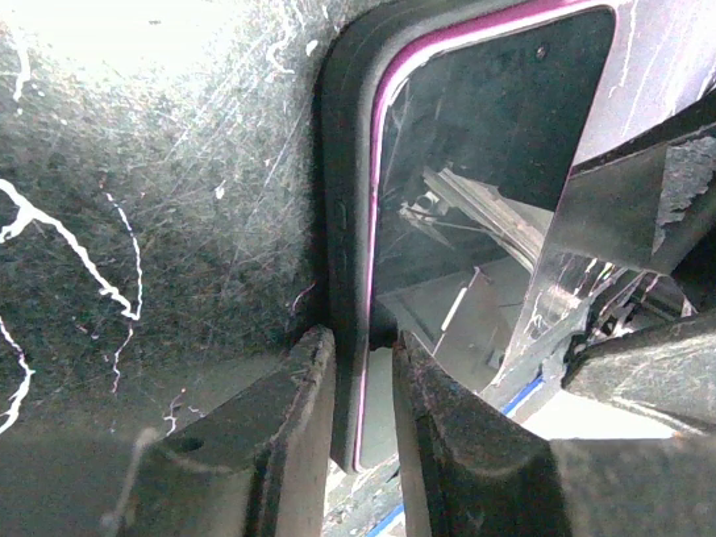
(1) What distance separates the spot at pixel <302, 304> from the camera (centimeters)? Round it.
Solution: 14 cm
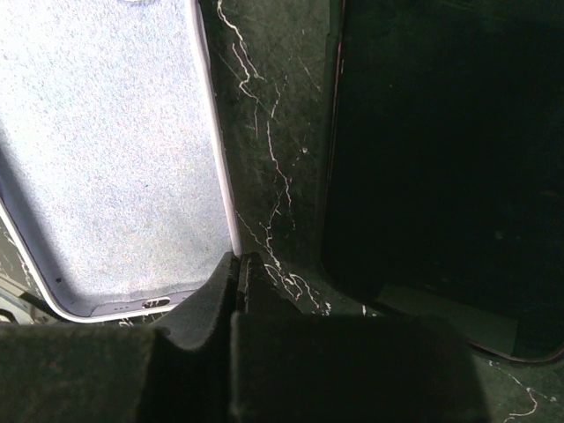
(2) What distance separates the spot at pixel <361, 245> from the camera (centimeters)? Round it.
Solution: 13 cm
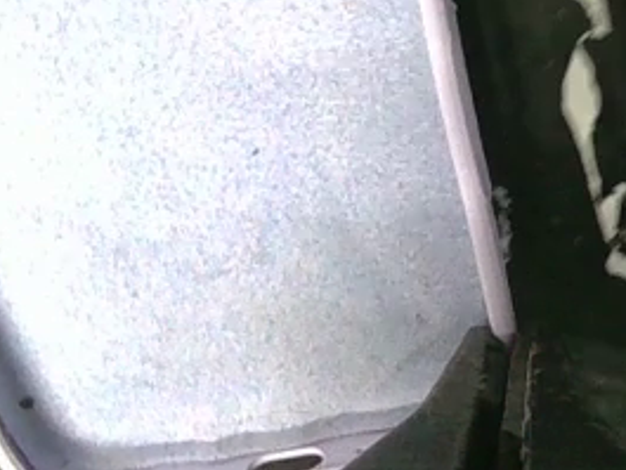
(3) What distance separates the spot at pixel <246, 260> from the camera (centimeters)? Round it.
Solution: 16 cm
